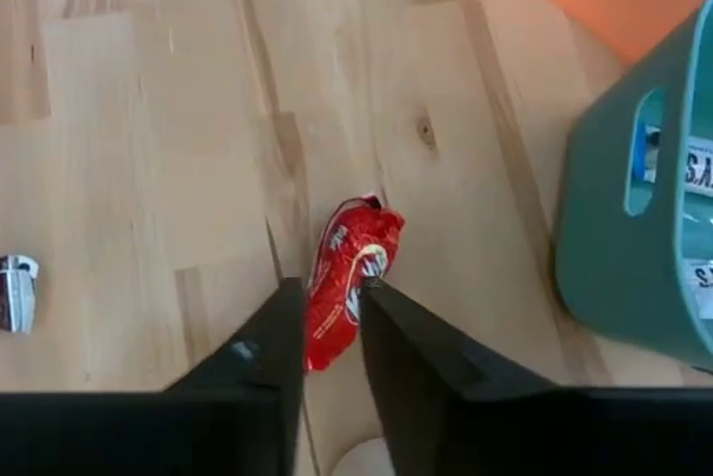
finger alignment to the teal bin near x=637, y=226 = Right 10 cm and up 0 cm.
end effector advance needed to reach the red candy bar = 6 cm.
required lateral move for the red candy bar = Right.
